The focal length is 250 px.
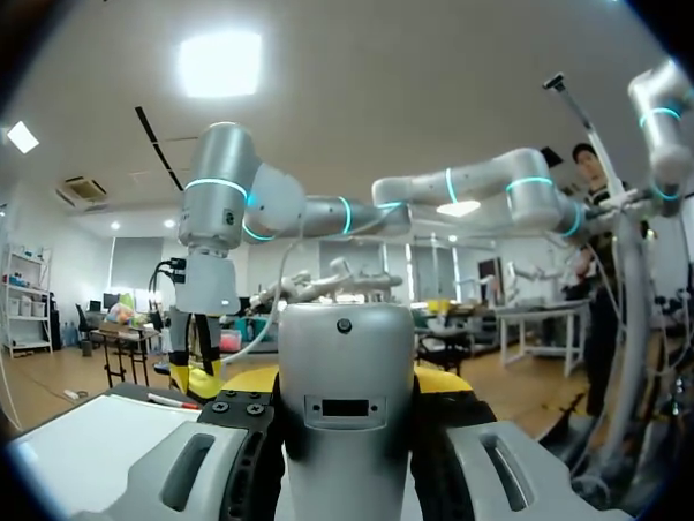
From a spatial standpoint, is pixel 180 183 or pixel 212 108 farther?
pixel 180 183

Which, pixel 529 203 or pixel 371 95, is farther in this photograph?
pixel 371 95

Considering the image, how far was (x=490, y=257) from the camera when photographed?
4951 millimetres

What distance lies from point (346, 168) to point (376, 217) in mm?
2587

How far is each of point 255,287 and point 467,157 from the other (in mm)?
4324

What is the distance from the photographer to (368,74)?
1513 millimetres

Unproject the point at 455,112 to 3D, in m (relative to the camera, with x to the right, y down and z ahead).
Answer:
(1.039, -1.435, 1.870)

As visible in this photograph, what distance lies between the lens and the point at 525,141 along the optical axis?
2.08 meters

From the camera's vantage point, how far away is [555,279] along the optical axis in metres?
2.76

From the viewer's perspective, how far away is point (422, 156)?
8.739 feet

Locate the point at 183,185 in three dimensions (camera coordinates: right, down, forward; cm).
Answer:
(-231.3, -107.7, 278.7)

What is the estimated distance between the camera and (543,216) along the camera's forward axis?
0.40m

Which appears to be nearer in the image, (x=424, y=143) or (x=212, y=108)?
(x=212, y=108)

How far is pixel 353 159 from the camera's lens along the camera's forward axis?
2.76 metres

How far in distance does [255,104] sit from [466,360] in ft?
13.97

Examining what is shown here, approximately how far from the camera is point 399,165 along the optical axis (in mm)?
2881

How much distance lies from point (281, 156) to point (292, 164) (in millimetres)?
213

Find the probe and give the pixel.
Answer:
(346, 442)
